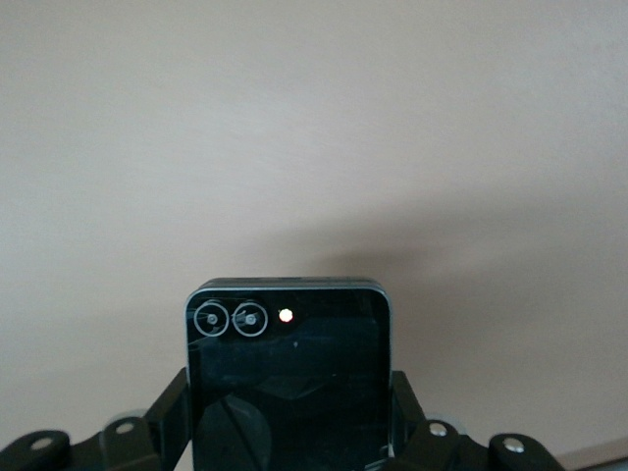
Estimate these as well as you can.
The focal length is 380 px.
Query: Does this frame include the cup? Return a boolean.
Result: False
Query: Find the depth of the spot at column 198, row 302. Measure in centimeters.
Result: About 13.8 centimetres.
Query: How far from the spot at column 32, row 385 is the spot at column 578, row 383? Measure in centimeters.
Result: 42.5 centimetres
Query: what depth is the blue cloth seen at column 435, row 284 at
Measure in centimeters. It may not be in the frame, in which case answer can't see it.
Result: can't see it
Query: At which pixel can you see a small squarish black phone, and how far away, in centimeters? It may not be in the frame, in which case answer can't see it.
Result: column 287, row 343, 13.8 centimetres
